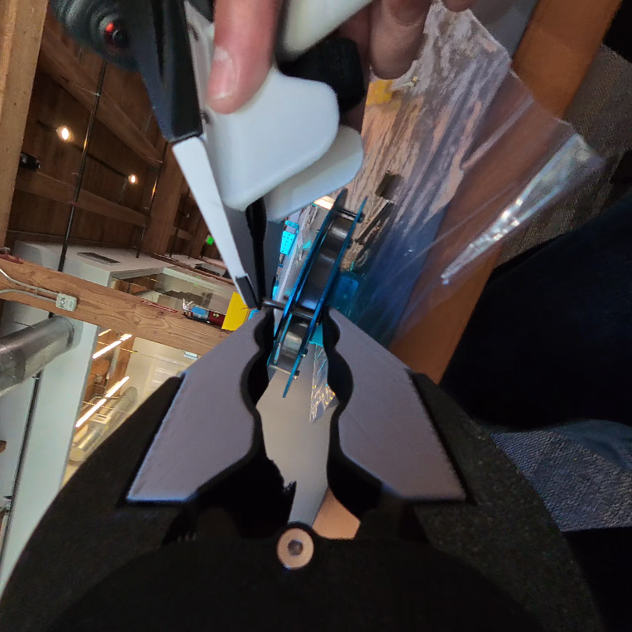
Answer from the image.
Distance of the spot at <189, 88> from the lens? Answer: Close to 11.0 centimetres.
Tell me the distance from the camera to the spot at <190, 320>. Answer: About 272.3 centimetres from the camera.
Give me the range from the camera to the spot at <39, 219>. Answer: Depth: 397.2 centimetres.
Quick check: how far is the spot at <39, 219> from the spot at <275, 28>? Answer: Somewhere around 530.7 centimetres.
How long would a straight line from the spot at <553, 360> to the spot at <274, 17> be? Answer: They're about 25.9 centimetres apart.
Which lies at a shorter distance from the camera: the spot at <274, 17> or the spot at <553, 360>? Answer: The spot at <274, 17>.
